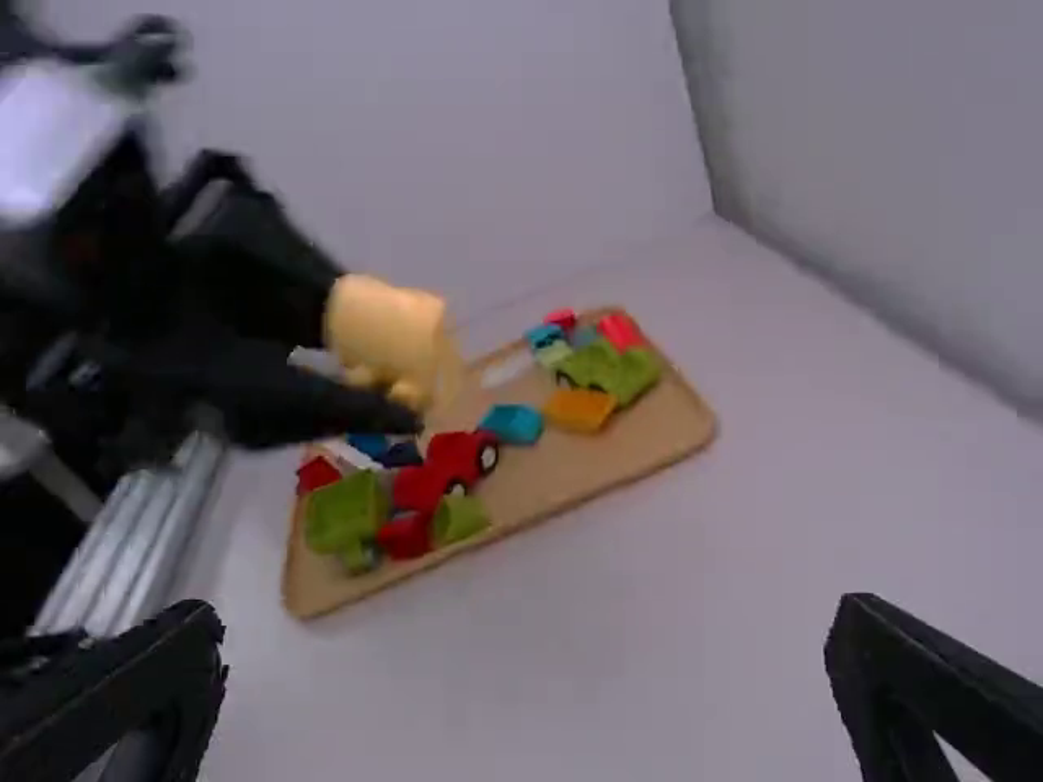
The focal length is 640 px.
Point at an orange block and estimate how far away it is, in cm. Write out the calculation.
Position in the image: (580, 411)
Edges: (575, 430), (582, 390)
Span in the image = √((582 − 575)² + (430 − 390)²) = 41 px
True span ≈ 3.7 cm
Distance = focal length × true span ÷ span in the image = 640 × 3.7 ÷ 41 = 57.8 cm
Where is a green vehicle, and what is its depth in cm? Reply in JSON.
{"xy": [595, 367], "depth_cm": 58.9}
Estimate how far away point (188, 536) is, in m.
0.639
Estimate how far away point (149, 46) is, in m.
0.153
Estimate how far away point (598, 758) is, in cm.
33.8
